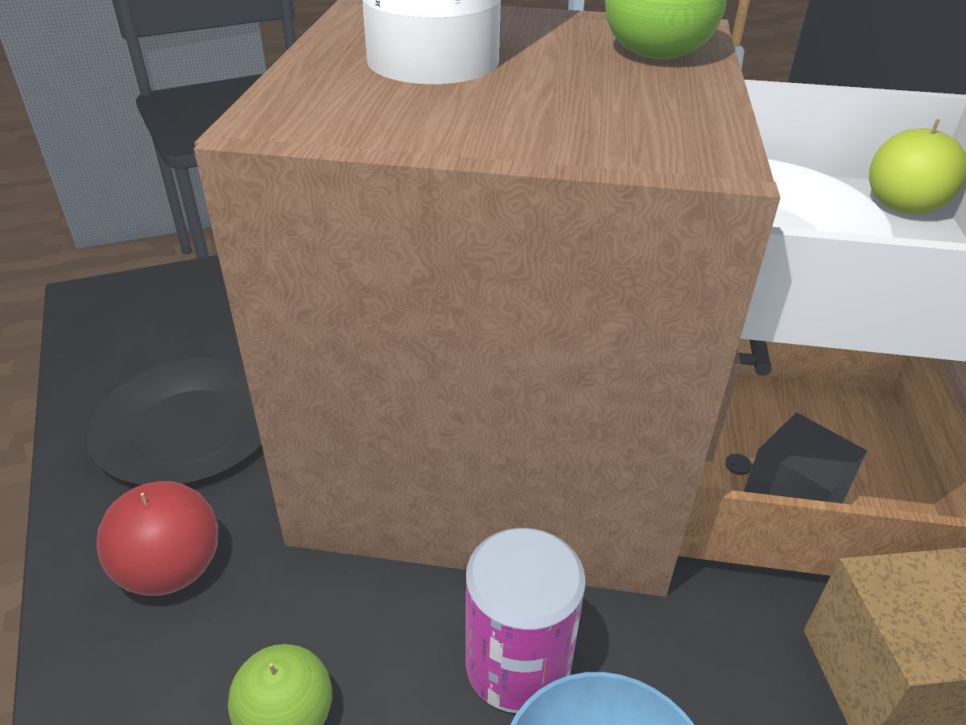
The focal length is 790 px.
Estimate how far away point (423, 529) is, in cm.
59.5
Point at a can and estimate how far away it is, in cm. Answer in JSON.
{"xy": [521, 615], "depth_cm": 46.6}
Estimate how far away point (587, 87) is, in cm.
49.7
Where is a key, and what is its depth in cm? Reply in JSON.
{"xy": [739, 464], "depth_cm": 68.0}
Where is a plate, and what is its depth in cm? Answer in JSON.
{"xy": [175, 423], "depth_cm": 73.3}
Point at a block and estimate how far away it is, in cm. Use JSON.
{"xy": [805, 463], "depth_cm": 60.4}
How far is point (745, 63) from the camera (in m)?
3.56
